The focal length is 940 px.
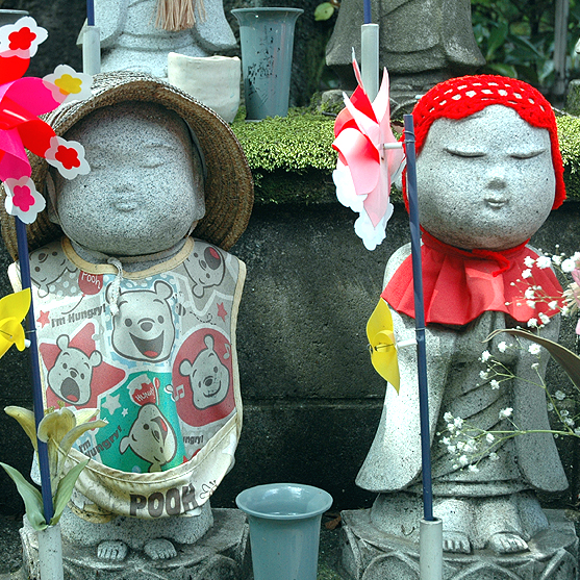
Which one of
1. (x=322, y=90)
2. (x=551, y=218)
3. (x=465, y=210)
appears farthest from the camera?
(x=322, y=90)

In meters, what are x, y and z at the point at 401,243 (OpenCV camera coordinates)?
(0.39, -0.16, 3.30)

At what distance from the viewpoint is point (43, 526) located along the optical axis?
6.97 feet

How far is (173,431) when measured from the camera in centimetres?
267

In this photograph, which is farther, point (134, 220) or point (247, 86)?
point (247, 86)

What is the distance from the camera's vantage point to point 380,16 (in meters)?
3.81

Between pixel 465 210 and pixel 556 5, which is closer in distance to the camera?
pixel 465 210

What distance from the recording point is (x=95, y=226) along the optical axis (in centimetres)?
260

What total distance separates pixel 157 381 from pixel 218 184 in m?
0.63

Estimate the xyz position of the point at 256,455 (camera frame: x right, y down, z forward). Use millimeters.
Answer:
(-120, 598, 3402)

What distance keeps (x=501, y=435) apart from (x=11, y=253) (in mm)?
1527

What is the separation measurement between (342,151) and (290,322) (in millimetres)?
1325

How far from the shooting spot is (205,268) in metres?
2.86

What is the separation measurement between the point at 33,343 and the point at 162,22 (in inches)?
82.4

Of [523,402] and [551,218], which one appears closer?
[523,402]

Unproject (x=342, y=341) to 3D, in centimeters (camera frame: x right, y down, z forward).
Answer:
(18, 18, 334)

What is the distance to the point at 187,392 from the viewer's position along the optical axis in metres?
2.74

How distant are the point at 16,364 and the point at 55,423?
126 cm

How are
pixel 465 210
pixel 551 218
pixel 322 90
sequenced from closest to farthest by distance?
pixel 465 210 → pixel 551 218 → pixel 322 90

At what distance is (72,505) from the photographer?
2736 mm

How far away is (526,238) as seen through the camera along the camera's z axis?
8.80 ft

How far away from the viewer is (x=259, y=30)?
12.1 ft

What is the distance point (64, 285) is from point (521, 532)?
1520 millimetres
